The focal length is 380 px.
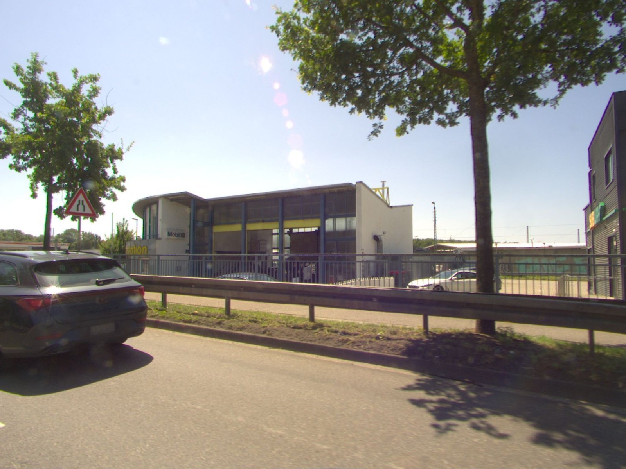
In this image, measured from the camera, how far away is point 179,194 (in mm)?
26829

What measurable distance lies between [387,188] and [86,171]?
63.3 ft

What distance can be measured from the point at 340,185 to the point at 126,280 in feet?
58.3

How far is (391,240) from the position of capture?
2682 centimetres

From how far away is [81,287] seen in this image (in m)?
5.41

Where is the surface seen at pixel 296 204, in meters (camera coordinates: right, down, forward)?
(-1.04, -1.84, 24.88)

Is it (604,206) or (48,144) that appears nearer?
(48,144)

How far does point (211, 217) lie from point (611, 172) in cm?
2346

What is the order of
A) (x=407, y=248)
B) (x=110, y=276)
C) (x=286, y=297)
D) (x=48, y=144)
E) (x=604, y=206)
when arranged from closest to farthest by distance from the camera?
(x=110, y=276), (x=286, y=297), (x=48, y=144), (x=604, y=206), (x=407, y=248)

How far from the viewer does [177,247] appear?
28.4 metres

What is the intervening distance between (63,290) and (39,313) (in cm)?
33

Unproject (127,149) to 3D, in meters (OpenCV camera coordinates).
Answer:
(-6.34, -2.79, 13.48)

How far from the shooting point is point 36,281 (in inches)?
181

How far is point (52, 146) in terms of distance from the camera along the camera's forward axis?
1189 cm

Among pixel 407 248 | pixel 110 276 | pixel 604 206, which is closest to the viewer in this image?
pixel 110 276

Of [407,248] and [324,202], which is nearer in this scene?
[324,202]

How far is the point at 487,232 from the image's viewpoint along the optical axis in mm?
5129

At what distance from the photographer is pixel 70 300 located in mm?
4608

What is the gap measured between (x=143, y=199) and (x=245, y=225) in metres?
8.24

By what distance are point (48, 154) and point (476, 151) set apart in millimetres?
11000

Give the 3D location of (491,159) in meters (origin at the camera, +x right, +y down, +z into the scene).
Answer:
(2.47, -1.00, 5.25)

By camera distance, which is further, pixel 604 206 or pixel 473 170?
pixel 604 206

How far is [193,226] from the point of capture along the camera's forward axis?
26.8m
